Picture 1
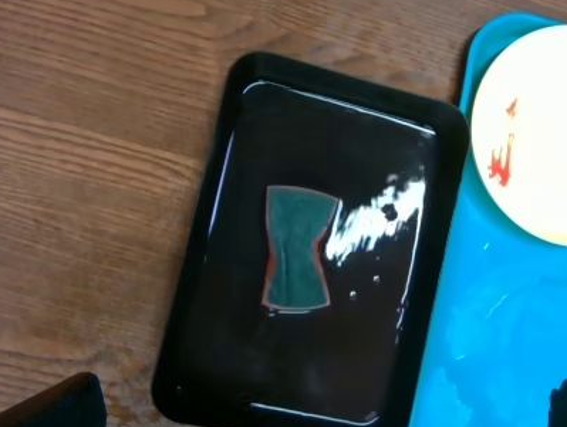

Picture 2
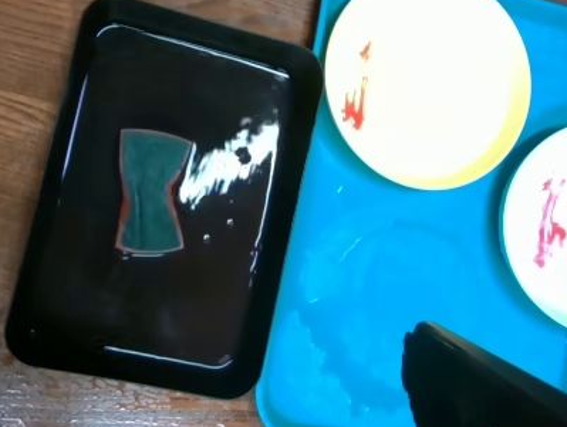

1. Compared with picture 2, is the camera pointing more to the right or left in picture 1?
left
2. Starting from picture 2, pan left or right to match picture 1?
left
